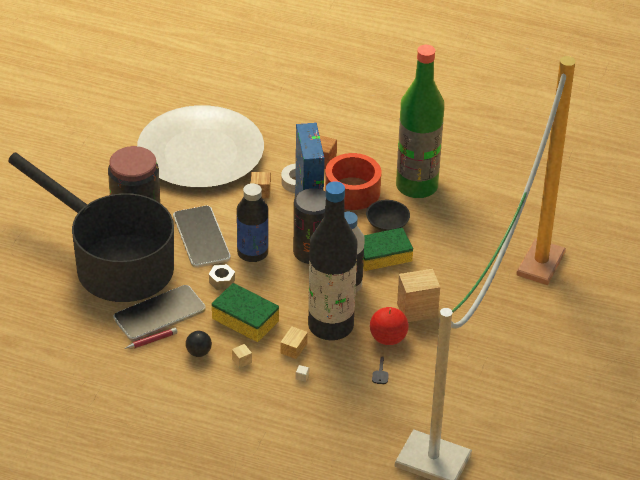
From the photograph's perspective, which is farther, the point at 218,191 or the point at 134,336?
the point at 218,191

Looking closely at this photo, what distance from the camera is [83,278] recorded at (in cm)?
330.4

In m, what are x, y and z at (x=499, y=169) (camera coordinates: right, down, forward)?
(0.325, -0.127, 3.564)

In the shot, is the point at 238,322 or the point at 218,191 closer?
the point at 238,322

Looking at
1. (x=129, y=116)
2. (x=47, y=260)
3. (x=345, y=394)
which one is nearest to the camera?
(x=345, y=394)

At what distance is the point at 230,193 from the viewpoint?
3503 mm

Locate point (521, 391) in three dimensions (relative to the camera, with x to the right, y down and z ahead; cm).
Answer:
(32.4, 24.3, 316.6)

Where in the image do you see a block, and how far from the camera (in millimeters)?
(418, 295), 3238 millimeters

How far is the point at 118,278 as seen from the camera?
325.8 cm

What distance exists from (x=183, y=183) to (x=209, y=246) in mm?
161

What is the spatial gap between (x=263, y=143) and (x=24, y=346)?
62.8cm

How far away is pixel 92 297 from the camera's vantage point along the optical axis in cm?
330.4

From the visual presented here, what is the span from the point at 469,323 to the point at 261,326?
0.349 m

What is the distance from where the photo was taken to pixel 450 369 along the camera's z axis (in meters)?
3.198

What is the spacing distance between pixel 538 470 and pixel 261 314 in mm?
526

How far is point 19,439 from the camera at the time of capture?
120.90 inches

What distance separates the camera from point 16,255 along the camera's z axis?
337.5cm

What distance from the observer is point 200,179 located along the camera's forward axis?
351.3 centimetres
